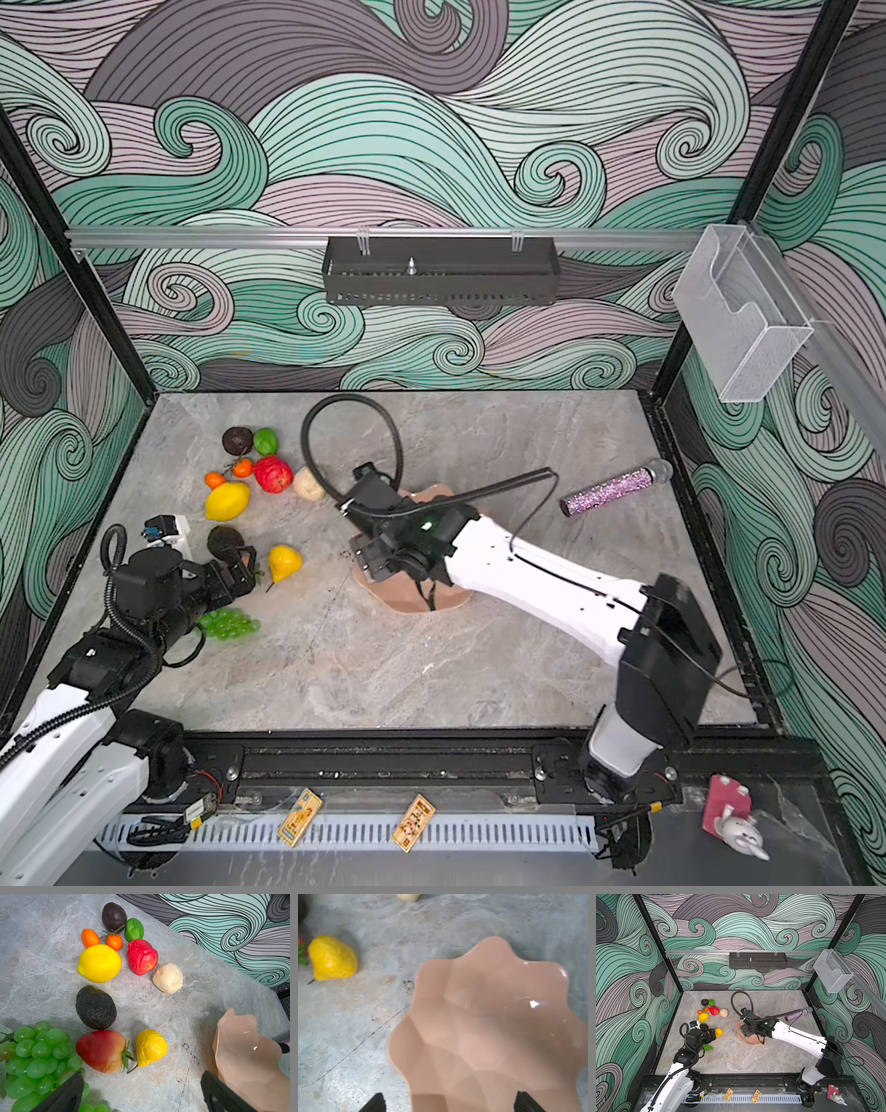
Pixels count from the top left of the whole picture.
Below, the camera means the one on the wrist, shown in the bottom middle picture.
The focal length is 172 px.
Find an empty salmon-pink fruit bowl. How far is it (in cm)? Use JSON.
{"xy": [489, 1038], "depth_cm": 26.6}
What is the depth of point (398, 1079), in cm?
25.1
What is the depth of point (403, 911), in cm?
28.6
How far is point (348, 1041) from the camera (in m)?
0.251
